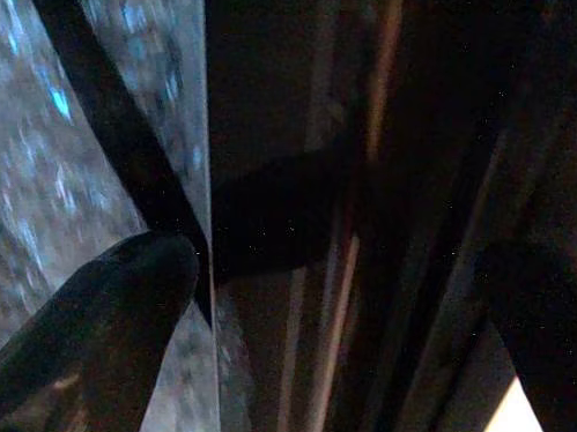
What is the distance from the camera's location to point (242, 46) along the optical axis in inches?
3.09

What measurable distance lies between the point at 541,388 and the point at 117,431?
0.068m

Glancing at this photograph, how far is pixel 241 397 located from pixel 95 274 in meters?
0.080

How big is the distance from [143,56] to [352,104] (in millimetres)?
39

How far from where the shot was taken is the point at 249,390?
135 millimetres

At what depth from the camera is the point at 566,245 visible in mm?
103

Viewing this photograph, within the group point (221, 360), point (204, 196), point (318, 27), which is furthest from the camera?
point (221, 360)

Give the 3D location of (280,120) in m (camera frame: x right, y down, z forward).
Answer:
(-0.001, -0.018, 0.086)

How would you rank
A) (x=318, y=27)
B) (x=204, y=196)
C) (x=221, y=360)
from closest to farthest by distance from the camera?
(x=318, y=27) < (x=204, y=196) < (x=221, y=360)

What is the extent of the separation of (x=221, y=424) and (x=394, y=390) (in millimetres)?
54

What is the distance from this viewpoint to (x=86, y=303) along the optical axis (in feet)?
0.218

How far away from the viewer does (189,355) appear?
12.4cm

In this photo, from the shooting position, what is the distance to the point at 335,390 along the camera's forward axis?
137 mm

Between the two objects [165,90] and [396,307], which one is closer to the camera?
[165,90]

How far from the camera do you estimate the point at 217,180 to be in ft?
0.307

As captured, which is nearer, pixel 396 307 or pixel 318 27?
pixel 318 27

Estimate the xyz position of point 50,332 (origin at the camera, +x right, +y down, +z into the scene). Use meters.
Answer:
(-0.031, 0.015, 0.062)

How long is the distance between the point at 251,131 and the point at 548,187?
6.3cm

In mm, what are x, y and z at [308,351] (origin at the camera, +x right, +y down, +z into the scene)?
(5, 37, 127)

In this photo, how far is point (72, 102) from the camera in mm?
89

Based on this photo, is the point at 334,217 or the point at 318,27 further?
the point at 334,217

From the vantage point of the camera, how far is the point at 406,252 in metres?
0.108

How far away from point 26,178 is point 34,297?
0.031 meters
